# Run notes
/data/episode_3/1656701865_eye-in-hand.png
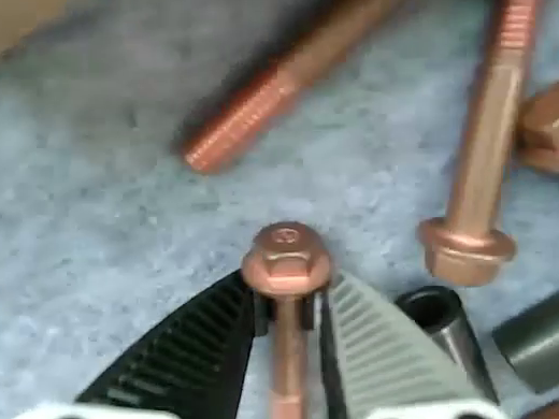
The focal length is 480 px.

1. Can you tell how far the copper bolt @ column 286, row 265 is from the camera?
4 inches
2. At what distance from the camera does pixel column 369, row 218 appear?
4 inches
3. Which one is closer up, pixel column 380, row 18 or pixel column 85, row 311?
pixel column 380, row 18
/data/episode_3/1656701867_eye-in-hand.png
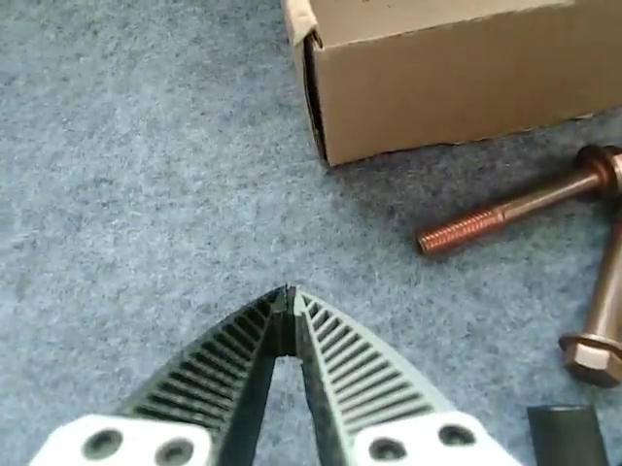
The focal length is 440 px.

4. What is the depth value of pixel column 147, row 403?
3 inches
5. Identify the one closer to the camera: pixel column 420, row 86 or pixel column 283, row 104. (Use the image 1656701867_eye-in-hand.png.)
pixel column 420, row 86
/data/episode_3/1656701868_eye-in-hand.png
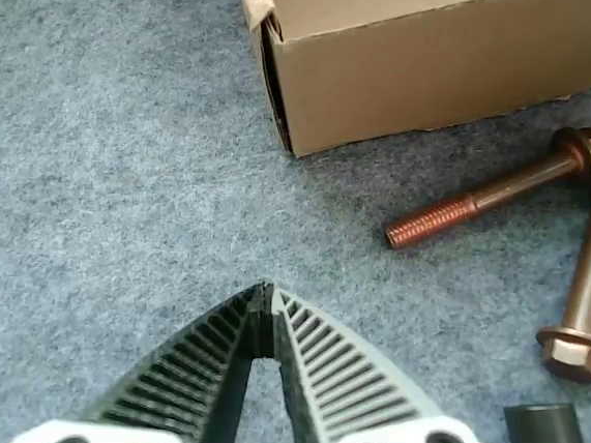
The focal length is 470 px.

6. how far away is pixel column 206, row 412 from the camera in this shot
3 inches
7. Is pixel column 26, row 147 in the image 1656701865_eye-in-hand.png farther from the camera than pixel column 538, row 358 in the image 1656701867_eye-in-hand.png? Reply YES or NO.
NO
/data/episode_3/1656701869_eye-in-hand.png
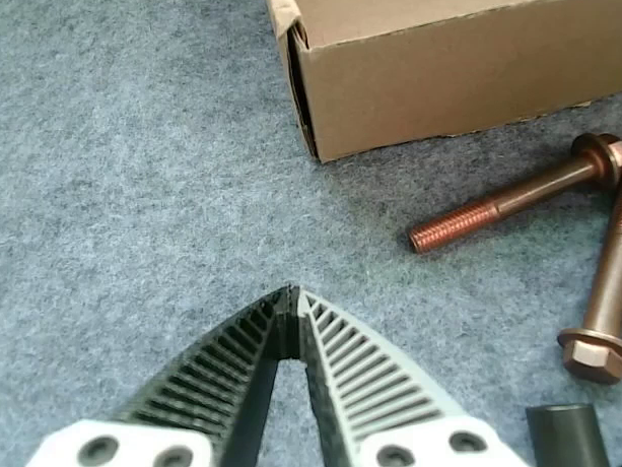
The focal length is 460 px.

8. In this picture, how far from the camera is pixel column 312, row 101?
5 inches
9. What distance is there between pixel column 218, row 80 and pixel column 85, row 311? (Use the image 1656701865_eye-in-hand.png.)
3 inches
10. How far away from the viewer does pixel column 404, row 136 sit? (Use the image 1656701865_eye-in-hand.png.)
4 inches
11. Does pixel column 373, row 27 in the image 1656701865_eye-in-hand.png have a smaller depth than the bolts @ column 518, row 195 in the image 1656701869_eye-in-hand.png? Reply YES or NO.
YES
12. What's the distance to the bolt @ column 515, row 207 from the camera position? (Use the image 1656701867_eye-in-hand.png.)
6 inches
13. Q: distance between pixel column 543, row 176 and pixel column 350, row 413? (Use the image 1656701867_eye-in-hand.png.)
5 inches
